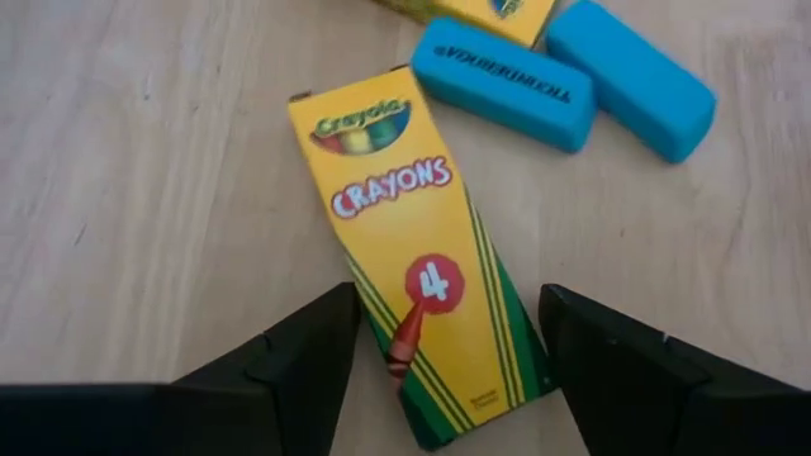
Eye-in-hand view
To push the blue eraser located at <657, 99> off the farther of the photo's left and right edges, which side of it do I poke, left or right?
right

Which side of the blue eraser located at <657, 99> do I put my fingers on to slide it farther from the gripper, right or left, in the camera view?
left

